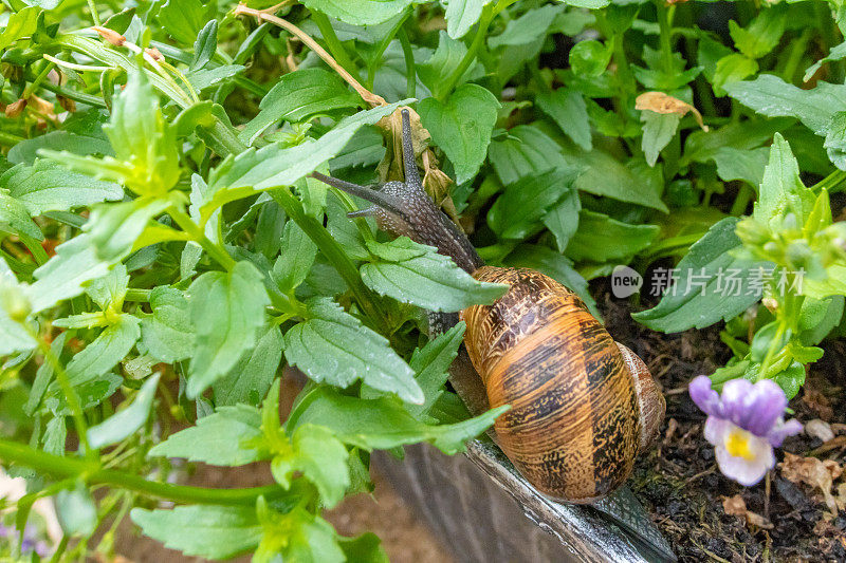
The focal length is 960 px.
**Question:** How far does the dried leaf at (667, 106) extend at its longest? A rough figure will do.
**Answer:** 14 mm

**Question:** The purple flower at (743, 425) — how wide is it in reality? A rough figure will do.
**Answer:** 15 mm

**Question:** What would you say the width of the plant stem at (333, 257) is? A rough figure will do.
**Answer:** 3 mm

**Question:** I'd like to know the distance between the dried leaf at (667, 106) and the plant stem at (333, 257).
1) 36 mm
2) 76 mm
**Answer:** 2) 76 mm

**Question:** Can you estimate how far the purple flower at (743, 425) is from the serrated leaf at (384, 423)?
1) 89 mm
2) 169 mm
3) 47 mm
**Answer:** 3) 47 mm

